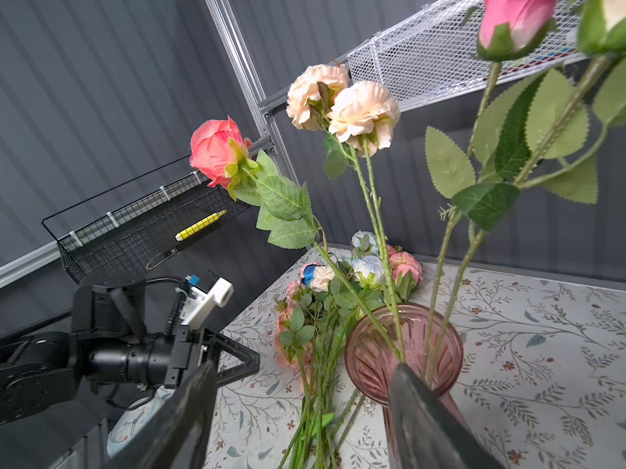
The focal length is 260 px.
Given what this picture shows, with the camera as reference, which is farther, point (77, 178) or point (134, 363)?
point (77, 178)

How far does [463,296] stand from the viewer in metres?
0.526

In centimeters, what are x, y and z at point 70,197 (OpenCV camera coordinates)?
(-51.8, -7.4, 54.0)

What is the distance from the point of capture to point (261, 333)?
2.141 ft

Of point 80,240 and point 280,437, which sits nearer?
point 280,437

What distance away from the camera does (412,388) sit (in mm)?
83

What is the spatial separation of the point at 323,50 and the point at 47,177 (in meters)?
0.635

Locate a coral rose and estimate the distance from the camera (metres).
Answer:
[216, 149], 0.276 metres

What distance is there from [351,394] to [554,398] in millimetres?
266

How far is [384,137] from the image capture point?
0.825ft

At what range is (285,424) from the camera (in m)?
0.444

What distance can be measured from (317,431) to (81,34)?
0.844 meters

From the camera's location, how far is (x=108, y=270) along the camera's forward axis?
58.2 cm

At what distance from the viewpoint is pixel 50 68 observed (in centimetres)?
50.4

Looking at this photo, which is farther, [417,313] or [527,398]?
[527,398]

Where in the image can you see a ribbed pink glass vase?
(369, 365)

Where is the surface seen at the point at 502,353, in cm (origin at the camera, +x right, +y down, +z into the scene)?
(28.7, 16.9, 41.5)

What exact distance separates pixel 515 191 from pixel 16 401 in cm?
47.6

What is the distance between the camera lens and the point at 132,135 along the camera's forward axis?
1.982ft
